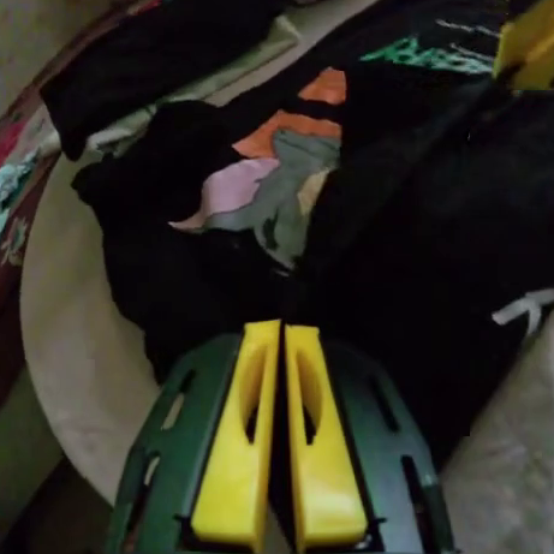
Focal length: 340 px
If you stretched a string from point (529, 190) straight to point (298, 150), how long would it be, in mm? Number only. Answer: 191
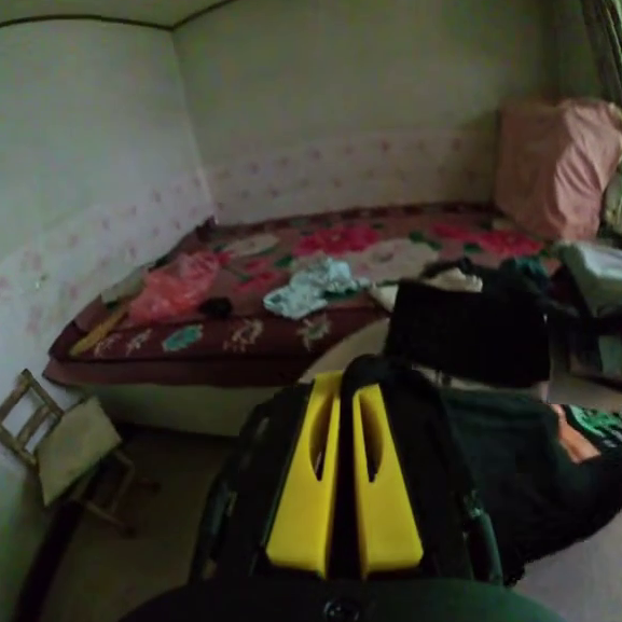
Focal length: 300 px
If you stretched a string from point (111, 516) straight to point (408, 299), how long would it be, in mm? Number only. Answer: 1496
